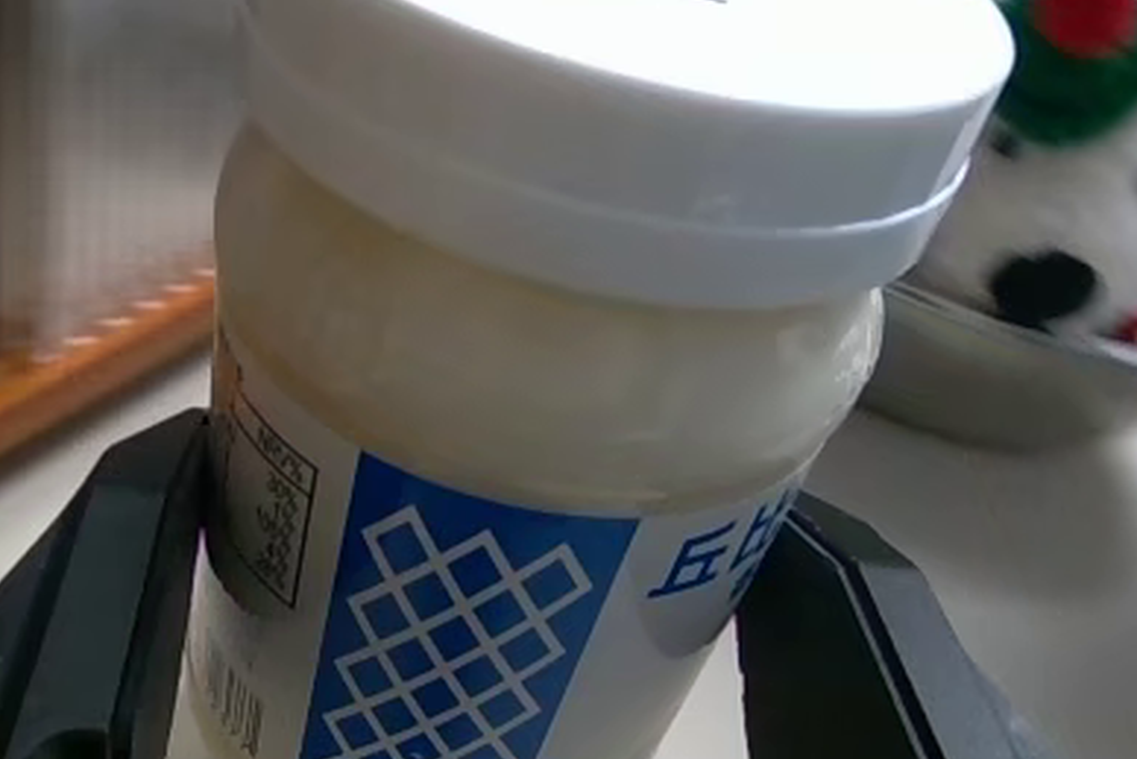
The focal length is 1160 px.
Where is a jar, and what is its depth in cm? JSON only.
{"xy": [552, 353], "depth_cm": 7.3}
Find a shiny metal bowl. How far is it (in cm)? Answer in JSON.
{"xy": [1106, 347], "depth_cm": 22.8}
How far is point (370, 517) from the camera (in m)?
0.08
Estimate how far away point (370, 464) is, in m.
0.08
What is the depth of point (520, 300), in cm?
7.2
